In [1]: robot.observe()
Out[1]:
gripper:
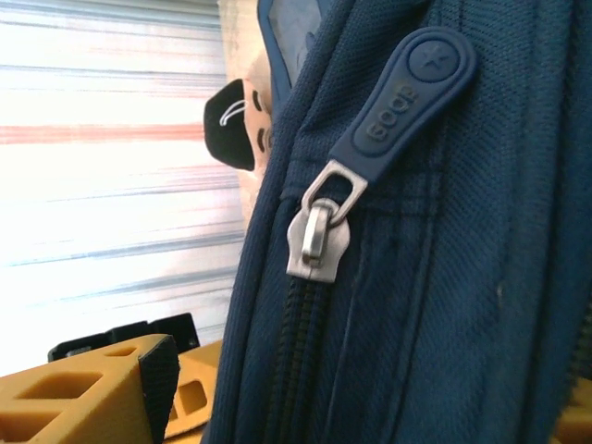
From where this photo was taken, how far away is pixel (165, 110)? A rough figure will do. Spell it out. sixty-nine centimetres
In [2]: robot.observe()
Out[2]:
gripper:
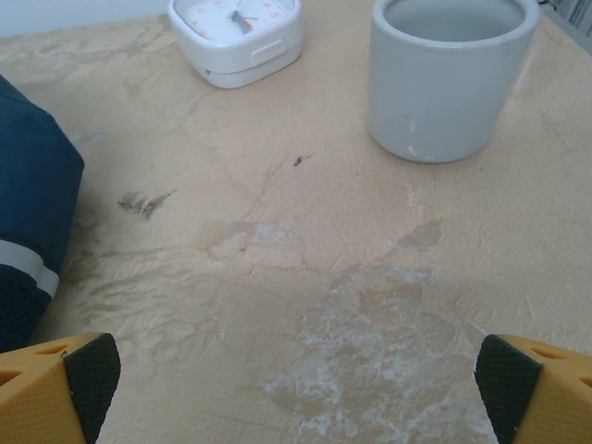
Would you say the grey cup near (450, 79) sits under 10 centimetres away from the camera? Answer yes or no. no
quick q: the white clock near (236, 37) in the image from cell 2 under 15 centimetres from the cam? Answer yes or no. no
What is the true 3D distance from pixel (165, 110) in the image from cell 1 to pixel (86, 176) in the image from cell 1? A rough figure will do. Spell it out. nineteen centimetres
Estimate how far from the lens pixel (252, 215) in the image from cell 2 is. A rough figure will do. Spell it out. twenty centimetres
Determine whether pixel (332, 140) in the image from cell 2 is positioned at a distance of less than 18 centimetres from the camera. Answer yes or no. no
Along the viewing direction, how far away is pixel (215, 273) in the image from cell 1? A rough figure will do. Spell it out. seventy-four centimetres
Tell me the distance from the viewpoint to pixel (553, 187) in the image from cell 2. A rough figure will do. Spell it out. nineteen centimetres
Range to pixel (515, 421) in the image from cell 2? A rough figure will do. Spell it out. eight centimetres
